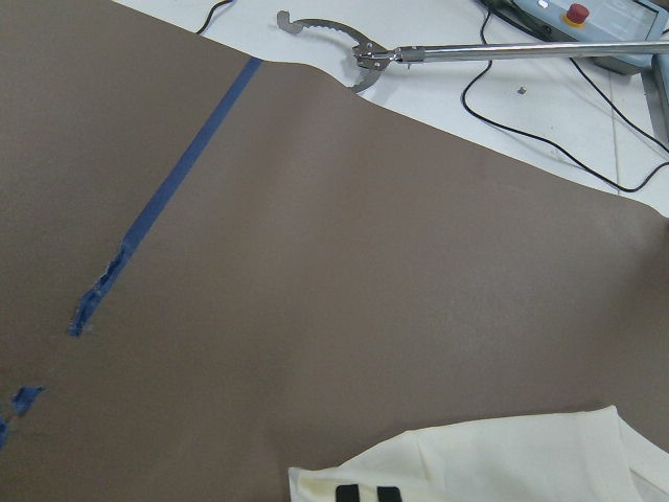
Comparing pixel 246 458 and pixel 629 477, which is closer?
pixel 246 458

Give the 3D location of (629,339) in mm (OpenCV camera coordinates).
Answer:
(198, 57, 325)

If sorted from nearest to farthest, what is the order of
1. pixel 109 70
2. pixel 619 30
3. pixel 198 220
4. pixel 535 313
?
pixel 198 220
pixel 535 313
pixel 109 70
pixel 619 30

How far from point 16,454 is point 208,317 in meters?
0.104

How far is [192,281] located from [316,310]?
0.072 meters

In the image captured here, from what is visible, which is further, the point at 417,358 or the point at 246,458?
the point at 417,358

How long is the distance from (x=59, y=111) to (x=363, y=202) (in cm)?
21.0

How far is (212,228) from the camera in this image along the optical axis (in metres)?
0.298

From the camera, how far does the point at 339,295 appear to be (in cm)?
29.3

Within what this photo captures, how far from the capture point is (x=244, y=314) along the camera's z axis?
27.2cm

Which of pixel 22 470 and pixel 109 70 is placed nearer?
pixel 22 470

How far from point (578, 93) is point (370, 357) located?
57.9cm

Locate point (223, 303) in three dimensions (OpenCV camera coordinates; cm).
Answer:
(-6.3, 2.8, 27.3)

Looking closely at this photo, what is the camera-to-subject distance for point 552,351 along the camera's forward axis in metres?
0.306

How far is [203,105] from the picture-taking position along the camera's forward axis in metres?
0.351

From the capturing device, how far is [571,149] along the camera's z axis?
60.0cm

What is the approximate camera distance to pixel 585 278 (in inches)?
13.61

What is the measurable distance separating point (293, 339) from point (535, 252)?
0.190 metres

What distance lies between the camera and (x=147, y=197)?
299 mm

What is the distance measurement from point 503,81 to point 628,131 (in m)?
0.182

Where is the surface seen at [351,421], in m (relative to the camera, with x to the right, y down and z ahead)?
(0.009, 0.088, 0.253)

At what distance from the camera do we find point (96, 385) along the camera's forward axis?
0.771ft

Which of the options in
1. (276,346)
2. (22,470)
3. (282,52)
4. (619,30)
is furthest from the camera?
(619,30)
